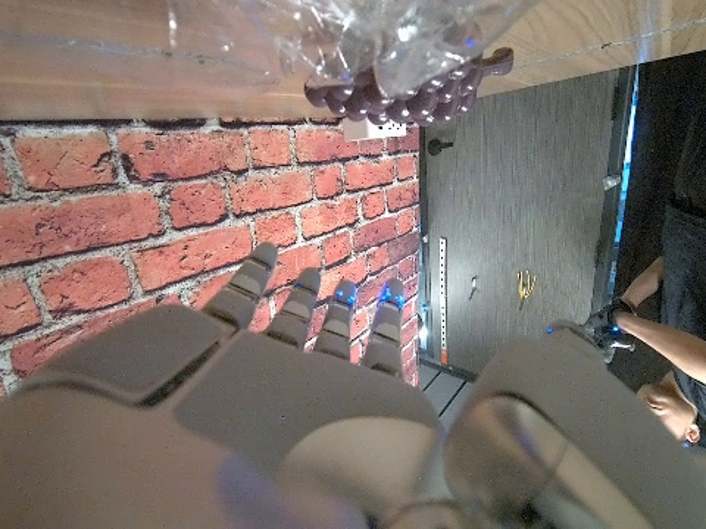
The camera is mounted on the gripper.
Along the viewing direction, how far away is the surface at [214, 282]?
0.54 m
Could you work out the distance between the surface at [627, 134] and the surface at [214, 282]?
1.64 m
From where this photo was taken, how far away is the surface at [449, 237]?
2.05 m
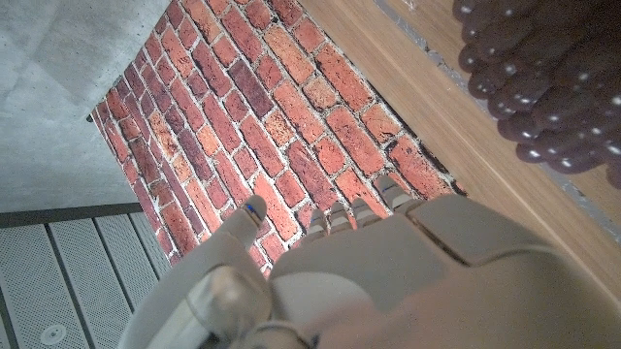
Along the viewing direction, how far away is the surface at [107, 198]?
1.35 m
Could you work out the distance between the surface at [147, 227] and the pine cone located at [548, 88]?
1.89 m
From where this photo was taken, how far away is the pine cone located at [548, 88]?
0.11 m
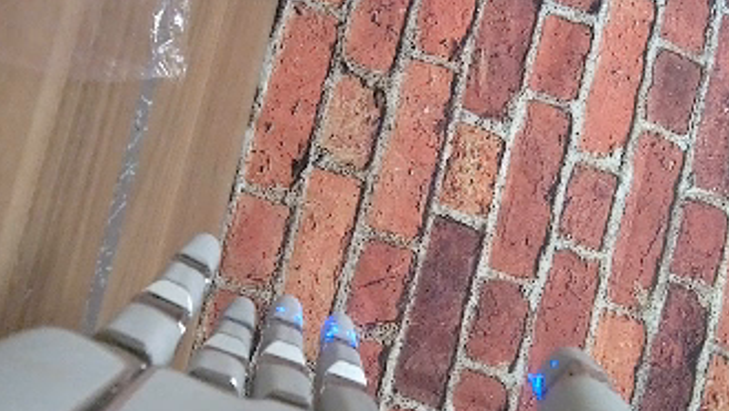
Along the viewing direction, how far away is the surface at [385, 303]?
0.51 m
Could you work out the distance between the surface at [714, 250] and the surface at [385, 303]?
0.38 m
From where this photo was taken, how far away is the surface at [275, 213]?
0.52 m
